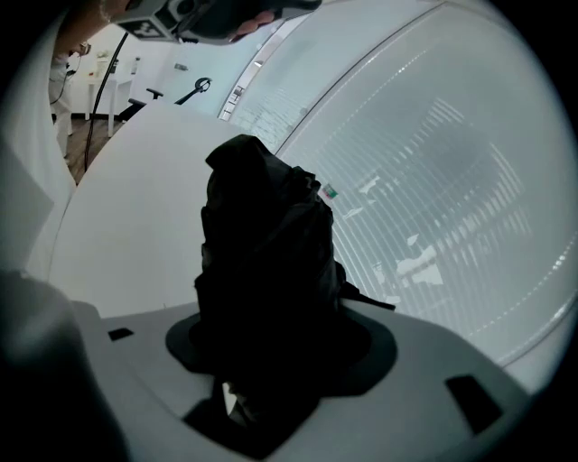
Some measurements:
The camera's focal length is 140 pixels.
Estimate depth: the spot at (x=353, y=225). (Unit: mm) Its depth is about 408 millimeters.
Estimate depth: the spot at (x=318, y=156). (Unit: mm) Its depth is about 490 millimeters.
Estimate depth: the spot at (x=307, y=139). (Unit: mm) Its depth is about 521 millimeters.
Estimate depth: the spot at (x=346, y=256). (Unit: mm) Its depth is about 419 millimeters.
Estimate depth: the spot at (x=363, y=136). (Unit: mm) Its depth is about 364 millimeters.
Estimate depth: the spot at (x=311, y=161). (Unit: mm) Its depth is about 512 millimeters.
